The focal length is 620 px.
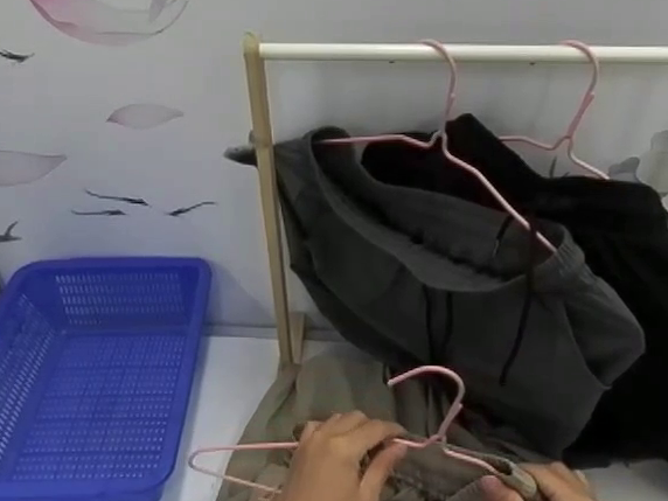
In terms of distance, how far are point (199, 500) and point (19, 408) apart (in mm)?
274

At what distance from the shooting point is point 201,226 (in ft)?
2.716

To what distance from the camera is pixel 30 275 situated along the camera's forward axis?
85.3 cm

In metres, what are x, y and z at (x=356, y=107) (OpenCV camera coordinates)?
(0.024, -0.158, 0.700)

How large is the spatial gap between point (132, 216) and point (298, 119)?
0.897ft

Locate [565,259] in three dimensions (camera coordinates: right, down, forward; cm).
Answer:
(19.5, 0.8, 52.3)

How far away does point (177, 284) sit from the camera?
0.872m

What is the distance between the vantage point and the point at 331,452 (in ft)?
1.557

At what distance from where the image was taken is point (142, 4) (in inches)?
25.56

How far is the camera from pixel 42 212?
2.735 ft

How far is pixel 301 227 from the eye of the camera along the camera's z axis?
752mm

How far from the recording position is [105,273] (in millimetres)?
877

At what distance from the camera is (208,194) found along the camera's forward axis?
2.606ft

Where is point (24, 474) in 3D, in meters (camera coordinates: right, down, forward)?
(-0.368, 0.265, 0.724)
